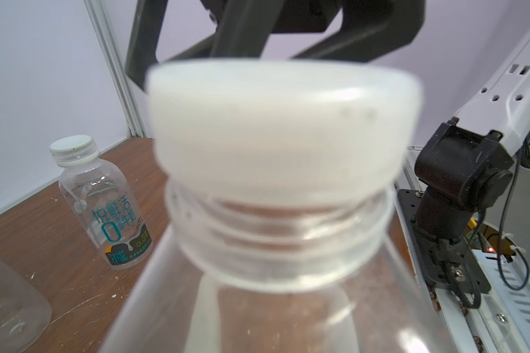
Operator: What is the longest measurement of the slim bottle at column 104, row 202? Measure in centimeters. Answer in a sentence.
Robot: Measured end to end, the slim bottle at column 104, row 202 is approximately 16.6 cm.
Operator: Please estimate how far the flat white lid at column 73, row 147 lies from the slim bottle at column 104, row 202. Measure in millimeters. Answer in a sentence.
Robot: As the crow flies, the flat white lid at column 73, row 147 to the slim bottle at column 104, row 202 is 61 mm.
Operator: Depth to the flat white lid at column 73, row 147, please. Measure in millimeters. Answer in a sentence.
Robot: The flat white lid at column 73, row 147 has a depth from the camera of 232 mm.
